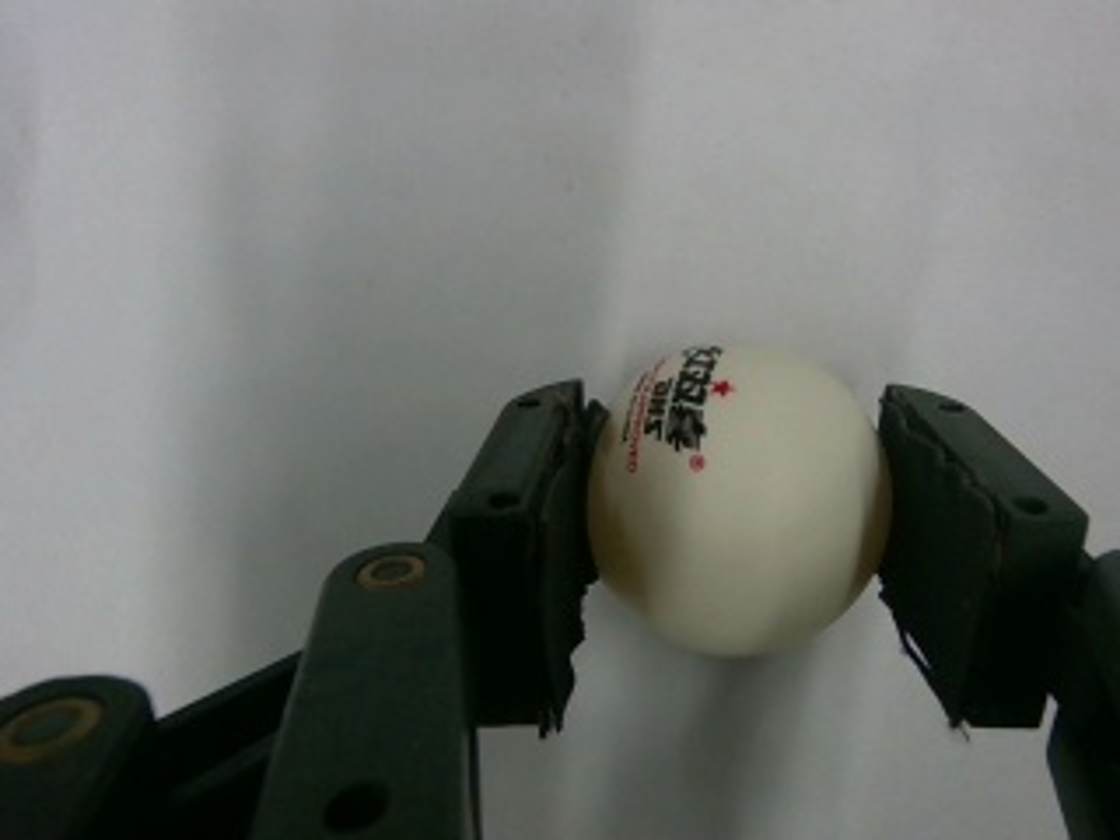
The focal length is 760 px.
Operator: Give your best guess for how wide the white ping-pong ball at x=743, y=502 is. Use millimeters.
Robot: About 32 mm, judging by the image.
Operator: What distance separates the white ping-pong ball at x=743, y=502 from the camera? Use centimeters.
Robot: Depth: 7 cm.
